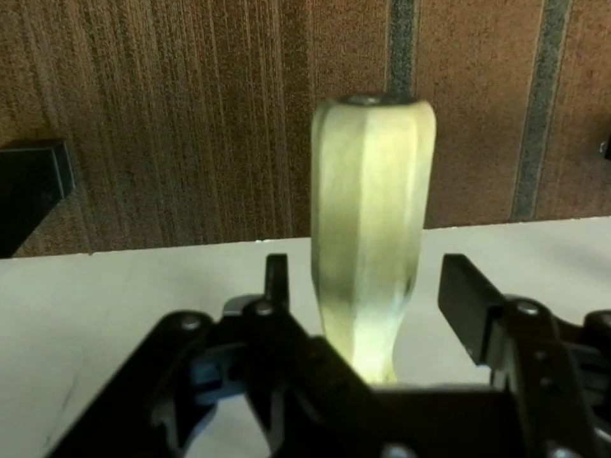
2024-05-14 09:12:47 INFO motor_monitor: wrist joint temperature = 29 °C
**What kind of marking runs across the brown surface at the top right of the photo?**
Dark grey stripes

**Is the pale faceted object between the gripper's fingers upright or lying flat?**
It is upright.

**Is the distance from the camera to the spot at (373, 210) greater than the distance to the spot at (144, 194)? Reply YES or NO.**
NO

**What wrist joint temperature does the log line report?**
29 °C

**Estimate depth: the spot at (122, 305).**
About 32.7 centimetres

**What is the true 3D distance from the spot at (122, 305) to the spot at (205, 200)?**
About 68.1 centimetres

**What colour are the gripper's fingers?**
Black

